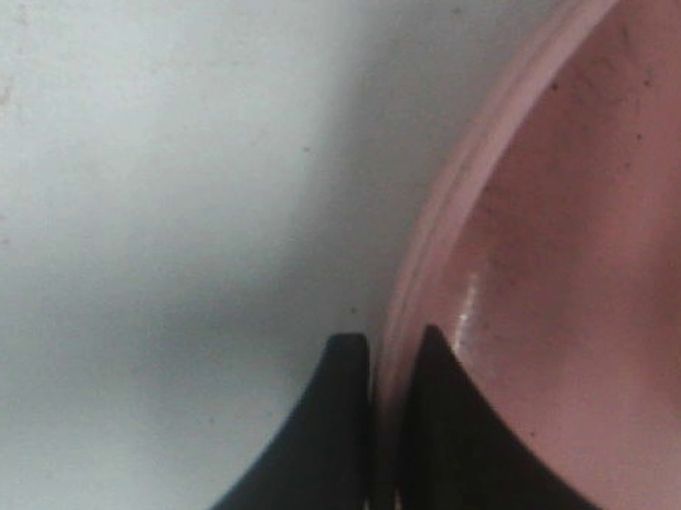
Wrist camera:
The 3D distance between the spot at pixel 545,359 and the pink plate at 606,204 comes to 1.1 inches.
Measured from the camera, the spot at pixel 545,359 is 5.0 inches away.
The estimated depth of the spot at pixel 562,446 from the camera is 5.2 inches.
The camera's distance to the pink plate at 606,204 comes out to 4.7 inches.
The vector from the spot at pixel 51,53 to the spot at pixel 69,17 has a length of 0.2 inches.
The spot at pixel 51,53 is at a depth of 4.3 inches.
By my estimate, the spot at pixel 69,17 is 4.3 inches from the camera.
